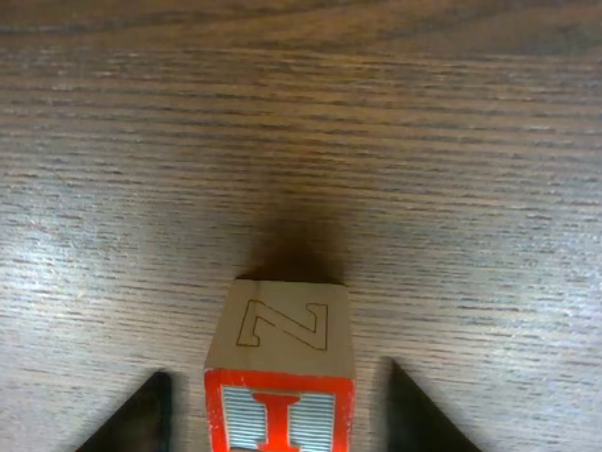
Estimate the vertical offset, in the tool frame, from the end-effector axis to the cube. In cm, please. Use signs: + is up. 1.3
